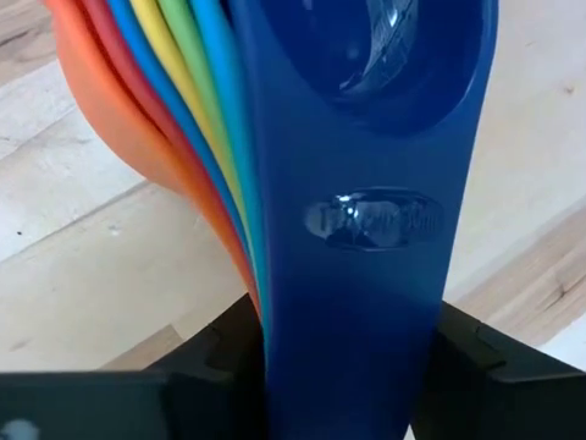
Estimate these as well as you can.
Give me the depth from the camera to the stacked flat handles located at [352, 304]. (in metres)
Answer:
It's roughly 0.067 m from the lens.
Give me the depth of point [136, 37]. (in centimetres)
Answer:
Looks like 7.2 cm.
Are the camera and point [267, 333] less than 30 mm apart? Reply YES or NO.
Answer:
NO
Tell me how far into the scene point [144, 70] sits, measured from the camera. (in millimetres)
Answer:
Its depth is about 75 mm.
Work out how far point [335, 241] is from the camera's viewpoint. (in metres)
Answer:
I'd say 0.063 m.
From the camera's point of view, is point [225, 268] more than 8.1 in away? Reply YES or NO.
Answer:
NO
